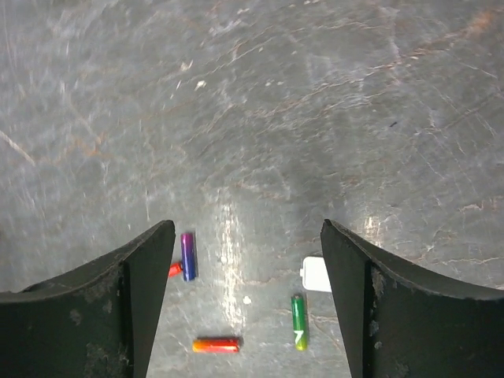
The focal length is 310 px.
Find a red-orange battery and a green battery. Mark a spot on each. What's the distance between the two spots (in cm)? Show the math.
Red-orange battery: pixel (201, 346), depth ≈ 27.5 cm
Green battery: pixel (296, 301), depth ≈ 25.6 cm
Gap in the image plane ≈ 9.5 cm
Depth gap = 27.5 - 25.6 = 1.9 cm
Straight-line distance = sqrt(gap in the image plane^2 + depth gap^2) = sqrt(9.5^2 + 1.9^2) = 9.7 cm
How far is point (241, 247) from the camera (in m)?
0.277
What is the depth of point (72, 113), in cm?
32.6
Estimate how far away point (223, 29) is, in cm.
28.5
